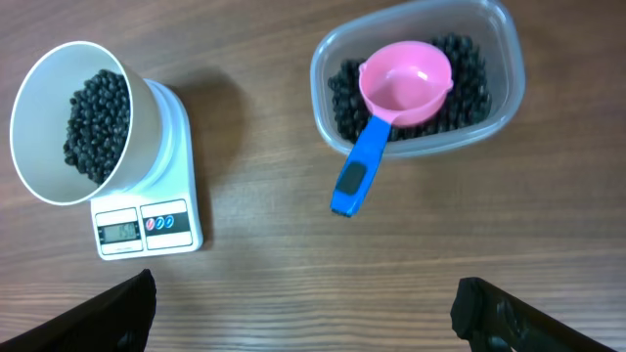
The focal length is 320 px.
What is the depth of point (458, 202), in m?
0.30
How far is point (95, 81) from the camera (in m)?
0.36
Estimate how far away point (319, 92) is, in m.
0.27
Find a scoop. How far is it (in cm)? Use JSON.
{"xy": [405, 77], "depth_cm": 29.2}
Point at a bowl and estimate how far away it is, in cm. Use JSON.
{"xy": [423, 20], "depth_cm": 26.3}
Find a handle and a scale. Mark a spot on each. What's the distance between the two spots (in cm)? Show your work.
Handle: pixel (359, 170), depth ~ 24.2 cm
Scale: pixel (144, 216), depth ~ 38.2 cm
Offset in the image plane ~ 24.4 cm
Depth offset = 38.2 - 24.2 = 14.0 cm
Total distance = sqrt(offset in the image plane**2 + depth offset**2) = sqrt(24.4**2 + 14.0**2) = 28.1 cm
